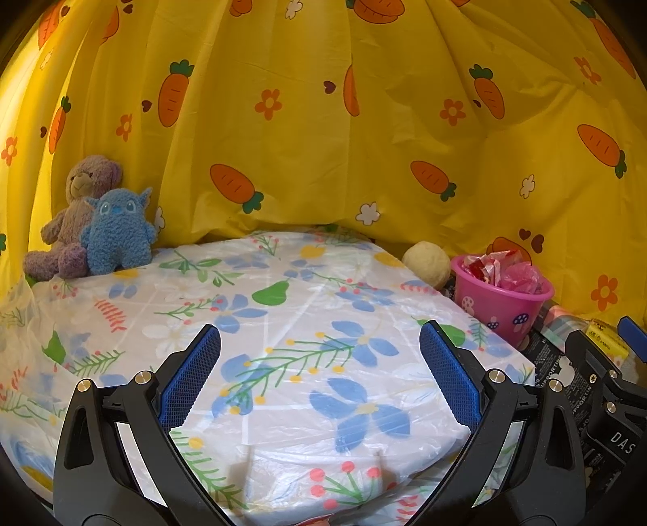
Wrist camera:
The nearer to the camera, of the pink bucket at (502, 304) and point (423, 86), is the pink bucket at (502, 304).
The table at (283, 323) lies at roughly 338 mm from the camera.
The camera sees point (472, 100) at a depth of 506 mm.
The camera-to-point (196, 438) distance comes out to 154 mm.
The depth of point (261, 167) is 569 mm.
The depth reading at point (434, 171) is 633 mm.
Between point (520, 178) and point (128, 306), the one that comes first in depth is point (128, 306).
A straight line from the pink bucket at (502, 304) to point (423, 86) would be 569 mm long.
